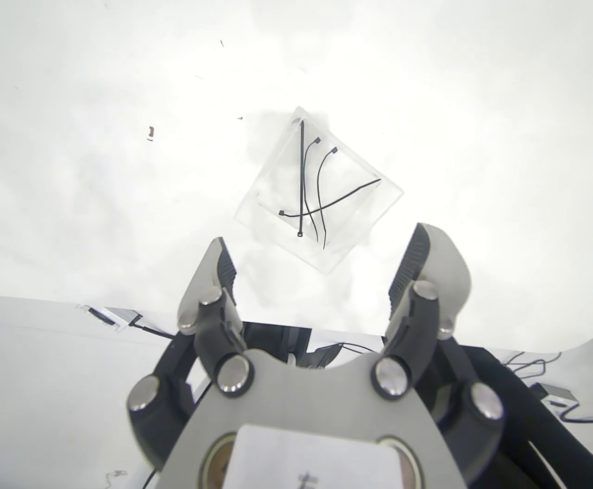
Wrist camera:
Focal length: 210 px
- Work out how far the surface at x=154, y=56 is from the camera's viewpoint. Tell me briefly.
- Maybe 6.0 in.
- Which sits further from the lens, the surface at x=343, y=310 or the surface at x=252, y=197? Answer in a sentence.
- It's the surface at x=343, y=310.
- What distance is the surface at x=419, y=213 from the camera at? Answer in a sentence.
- It's roughly 7.8 in from the lens.
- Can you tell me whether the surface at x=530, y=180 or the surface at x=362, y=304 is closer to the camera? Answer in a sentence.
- It looks like the surface at x=530, y=180 is nearer.
